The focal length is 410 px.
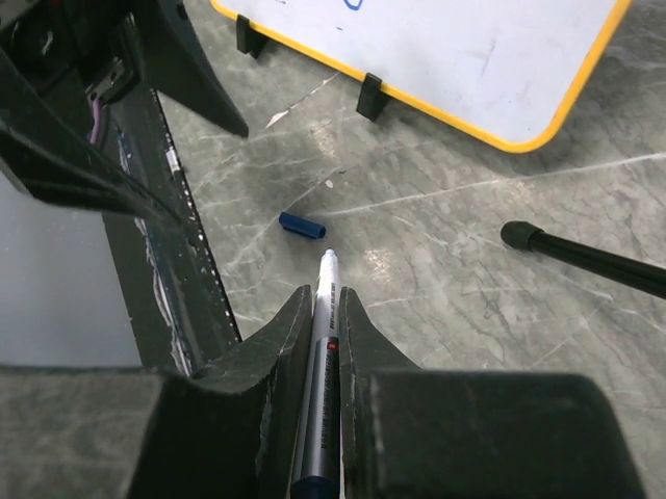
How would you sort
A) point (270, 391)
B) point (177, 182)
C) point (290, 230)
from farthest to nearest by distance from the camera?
point (177, 182) → point (290, 230) → point (270, 391)

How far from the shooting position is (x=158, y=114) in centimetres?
44.0

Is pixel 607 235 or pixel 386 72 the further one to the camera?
pixel 386 72

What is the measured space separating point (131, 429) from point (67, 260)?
0.534 metres

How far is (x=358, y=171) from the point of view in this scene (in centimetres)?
33.2

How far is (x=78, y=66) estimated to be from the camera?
0.210 meters

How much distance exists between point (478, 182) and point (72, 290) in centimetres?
44.9

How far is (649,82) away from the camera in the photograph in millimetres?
254

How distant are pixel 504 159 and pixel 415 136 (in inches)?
2.68

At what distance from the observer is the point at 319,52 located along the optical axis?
0.324 m

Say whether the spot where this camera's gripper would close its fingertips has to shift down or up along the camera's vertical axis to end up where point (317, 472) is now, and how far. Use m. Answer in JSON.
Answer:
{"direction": "down", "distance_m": 0.027}

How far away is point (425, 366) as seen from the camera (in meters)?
0.291

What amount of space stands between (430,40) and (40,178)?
239mm

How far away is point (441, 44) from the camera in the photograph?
260mm

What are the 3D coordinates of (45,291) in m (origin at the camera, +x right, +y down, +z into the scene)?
(-0.353, 0.053, 0.482)

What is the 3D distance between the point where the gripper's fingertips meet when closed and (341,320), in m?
0.035

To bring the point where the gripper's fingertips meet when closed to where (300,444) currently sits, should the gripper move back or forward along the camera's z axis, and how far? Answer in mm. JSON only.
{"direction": "back", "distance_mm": 55}

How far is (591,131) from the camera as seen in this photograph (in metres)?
0.264

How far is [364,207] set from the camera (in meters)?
0.326

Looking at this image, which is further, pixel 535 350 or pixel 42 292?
pixel 42 292

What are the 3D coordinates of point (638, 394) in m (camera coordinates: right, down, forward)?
(0.175, 0.087, 0.238)

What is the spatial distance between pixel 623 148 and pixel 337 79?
8.69 inches

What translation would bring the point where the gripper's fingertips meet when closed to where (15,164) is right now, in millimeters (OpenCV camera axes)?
(-147, -57, 39)

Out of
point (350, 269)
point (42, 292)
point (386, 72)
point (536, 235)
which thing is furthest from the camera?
point (42, 292)

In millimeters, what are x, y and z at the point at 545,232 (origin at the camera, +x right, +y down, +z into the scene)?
(135, -10, 269)

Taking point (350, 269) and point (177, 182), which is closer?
point (350, 269)

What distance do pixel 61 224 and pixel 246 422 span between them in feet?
1.780
